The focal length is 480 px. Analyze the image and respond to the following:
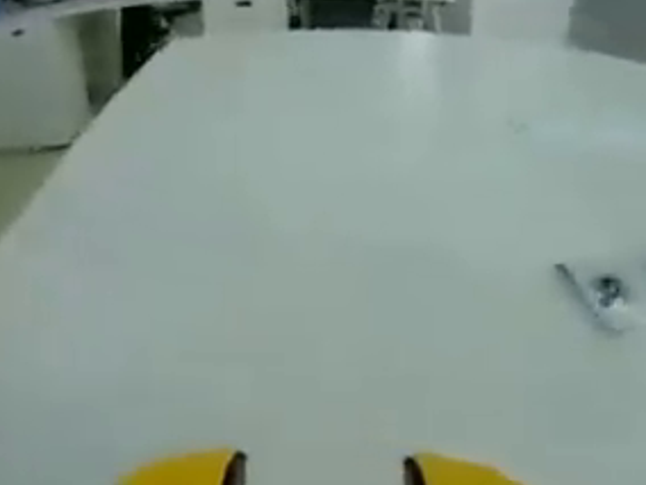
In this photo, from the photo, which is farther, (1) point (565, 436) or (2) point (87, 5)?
(2) point (87, 5)

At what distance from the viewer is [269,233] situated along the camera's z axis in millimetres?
290

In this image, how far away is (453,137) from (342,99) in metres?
0.150

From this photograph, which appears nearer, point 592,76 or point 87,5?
point 592,76

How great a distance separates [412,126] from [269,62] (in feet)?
1.052

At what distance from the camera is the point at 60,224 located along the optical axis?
11.83 inches

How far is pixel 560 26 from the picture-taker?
7.971 ft

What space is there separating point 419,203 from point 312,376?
164mm

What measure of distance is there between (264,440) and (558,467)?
0.114 m

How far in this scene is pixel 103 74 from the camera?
2.644 meters

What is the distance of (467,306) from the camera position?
0.236 metres

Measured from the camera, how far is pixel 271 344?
0.702 ft

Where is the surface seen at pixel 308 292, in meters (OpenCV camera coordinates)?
(-0.008, 0.026, 0.246)

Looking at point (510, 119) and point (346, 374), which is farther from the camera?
point (510, 119)

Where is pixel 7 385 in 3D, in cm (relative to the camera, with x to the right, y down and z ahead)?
(-14.6, 6.7, 18.2)

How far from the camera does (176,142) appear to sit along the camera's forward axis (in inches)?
16.37

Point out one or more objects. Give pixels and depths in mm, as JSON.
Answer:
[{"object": "long white table", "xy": [349, 190], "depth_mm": 336}]

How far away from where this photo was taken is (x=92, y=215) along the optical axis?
309mm
